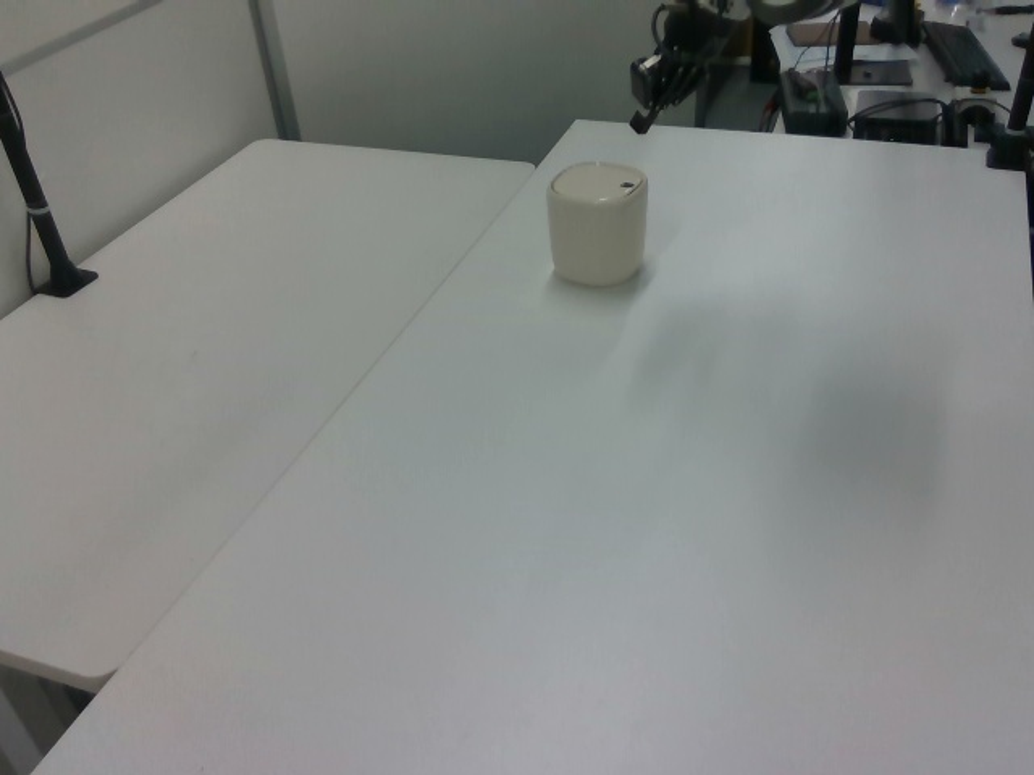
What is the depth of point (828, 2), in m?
0.937
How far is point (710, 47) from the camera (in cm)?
111.4
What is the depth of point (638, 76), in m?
1.139
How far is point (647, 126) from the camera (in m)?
1.220
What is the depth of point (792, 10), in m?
0.945
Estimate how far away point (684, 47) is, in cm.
111.6
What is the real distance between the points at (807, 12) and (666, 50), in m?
0.215
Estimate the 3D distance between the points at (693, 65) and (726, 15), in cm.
9.2
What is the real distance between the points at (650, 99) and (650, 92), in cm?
1.2
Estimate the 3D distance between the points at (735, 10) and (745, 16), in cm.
2.2
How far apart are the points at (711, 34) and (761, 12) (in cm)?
13.9
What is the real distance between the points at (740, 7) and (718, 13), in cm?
2.5
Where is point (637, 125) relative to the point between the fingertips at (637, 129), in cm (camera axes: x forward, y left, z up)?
-1.9, 0.2, 0.1
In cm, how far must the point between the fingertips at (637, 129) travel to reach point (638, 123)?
2.2
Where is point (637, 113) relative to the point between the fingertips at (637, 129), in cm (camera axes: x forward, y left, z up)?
-2.3, 0.3, 1.4
